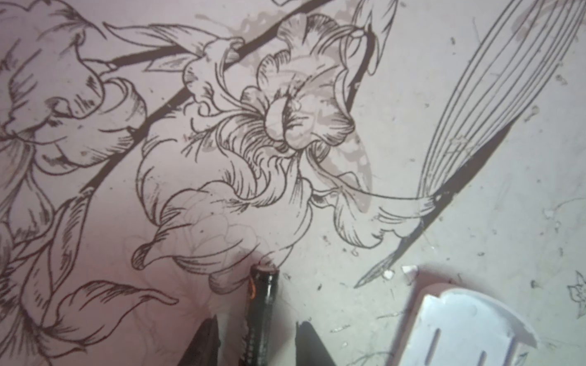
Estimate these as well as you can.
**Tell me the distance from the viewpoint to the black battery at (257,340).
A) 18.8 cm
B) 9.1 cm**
B

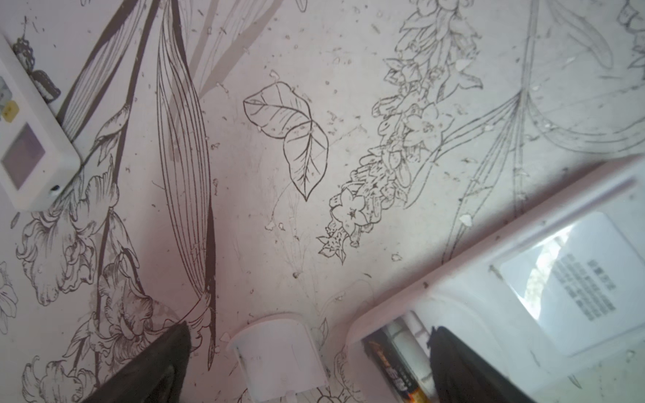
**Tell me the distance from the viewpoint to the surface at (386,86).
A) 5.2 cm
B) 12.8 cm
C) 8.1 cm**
B

